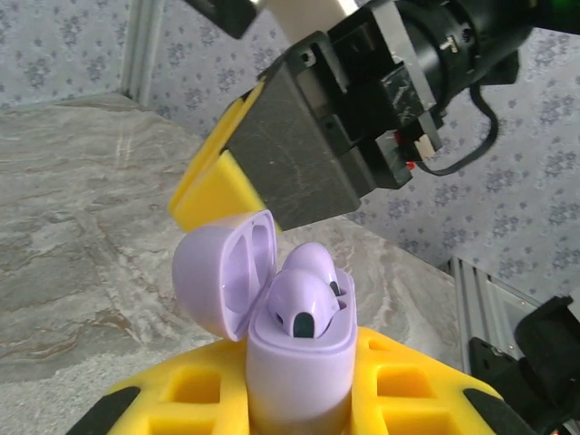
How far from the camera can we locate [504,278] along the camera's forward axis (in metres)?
0.662

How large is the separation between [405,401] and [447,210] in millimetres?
645

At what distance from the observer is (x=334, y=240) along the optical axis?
0.557 metres

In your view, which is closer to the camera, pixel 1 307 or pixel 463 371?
pixel 1 307

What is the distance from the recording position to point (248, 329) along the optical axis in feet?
0.210

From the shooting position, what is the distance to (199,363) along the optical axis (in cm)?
6.8

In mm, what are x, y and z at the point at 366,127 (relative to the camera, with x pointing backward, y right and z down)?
(-138, 28, -35)

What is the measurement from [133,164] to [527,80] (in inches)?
23.43

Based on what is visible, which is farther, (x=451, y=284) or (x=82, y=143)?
(x=451, y=284)

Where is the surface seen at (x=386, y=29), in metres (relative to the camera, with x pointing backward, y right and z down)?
(-0.118, 0.031, -0.063)

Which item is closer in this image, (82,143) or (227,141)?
(227,141)

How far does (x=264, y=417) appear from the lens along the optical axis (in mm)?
60

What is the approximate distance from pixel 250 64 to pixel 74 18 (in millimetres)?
289

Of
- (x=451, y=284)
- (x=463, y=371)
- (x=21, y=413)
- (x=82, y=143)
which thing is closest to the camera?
(x=21, y=413)

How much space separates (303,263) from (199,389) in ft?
0.108

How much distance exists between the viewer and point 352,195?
0.138m

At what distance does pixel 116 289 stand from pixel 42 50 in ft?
1.442

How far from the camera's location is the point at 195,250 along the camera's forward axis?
0.064 meters

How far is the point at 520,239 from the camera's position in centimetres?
62.4

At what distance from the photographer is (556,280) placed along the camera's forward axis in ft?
2.071

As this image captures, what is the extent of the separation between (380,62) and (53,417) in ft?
0.975

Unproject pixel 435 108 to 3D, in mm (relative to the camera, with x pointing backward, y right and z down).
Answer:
(-163, 65, -50)

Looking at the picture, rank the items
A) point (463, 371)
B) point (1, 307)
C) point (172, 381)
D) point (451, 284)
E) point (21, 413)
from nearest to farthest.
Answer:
point (172, 381) < point (21, 413) < point (1, 307) < point (463, 371) < point (451, 284)
